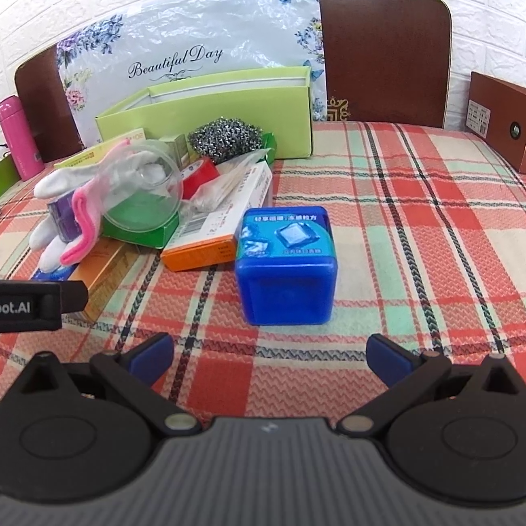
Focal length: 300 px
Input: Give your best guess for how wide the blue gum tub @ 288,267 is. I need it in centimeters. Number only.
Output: 5.2
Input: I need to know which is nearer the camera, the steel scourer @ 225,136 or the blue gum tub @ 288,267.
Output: blue gum tub
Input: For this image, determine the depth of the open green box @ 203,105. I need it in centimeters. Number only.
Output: 29.7
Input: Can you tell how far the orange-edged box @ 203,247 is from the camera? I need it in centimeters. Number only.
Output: 20.1
